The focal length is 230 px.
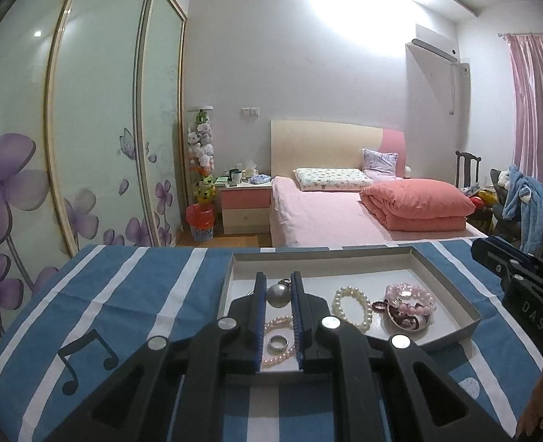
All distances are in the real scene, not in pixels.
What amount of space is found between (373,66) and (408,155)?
1.10 metres

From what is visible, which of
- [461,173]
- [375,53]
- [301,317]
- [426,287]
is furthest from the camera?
[461,173]

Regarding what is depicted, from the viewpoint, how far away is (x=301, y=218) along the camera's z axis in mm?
1350

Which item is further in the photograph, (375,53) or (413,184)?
(375,53)

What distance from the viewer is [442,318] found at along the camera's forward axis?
0.23 m

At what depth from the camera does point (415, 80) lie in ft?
6.30

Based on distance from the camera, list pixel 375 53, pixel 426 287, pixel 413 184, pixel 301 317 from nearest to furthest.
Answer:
pixel 301 317, pixel 426 287, pixel 413 184, pixel 375 53

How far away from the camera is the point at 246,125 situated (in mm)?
2090

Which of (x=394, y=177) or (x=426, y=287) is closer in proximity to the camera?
(x=426, y=287)

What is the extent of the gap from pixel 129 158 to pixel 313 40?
203.3 cm

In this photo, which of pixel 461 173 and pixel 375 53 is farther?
pixel 461 173

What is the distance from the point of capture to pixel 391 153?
214.5cm

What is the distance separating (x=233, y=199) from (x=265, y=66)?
1.35 meters

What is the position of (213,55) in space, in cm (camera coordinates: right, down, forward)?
(-58.9, -163.9, 179.0)

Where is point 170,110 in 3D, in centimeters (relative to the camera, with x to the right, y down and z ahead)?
(-90.0, -97.4, 171.6)

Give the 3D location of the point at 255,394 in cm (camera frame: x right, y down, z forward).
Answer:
(-1.7, 16.5, 17.2)

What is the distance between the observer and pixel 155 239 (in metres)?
1.52

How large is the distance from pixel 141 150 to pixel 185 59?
1262mm

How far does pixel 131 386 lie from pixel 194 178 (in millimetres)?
2203

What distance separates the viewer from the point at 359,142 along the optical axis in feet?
6.98

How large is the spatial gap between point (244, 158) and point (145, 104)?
1.14 m

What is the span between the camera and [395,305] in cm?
25.1

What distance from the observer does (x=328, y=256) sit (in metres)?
0.36
